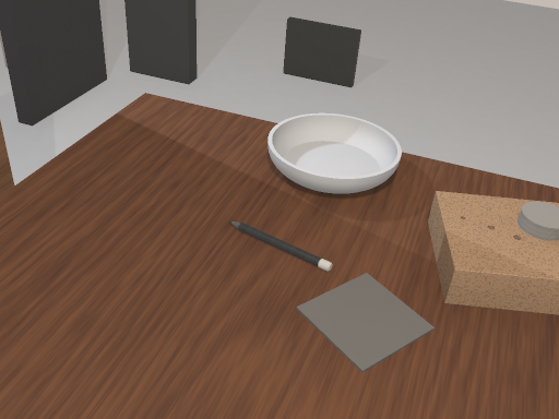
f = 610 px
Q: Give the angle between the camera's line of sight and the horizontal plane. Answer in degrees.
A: 35
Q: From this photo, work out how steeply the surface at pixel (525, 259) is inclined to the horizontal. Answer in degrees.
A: 0
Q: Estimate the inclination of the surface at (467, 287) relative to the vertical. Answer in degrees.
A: 0
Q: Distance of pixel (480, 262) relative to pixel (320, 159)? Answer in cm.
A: 22.5
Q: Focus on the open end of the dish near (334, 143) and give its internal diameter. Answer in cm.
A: 12.7
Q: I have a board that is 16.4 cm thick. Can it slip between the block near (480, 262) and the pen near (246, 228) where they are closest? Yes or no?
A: No.
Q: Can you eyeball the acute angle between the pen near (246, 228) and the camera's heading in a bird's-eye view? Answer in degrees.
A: 60
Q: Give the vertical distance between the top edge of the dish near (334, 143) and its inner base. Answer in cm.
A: 2.5
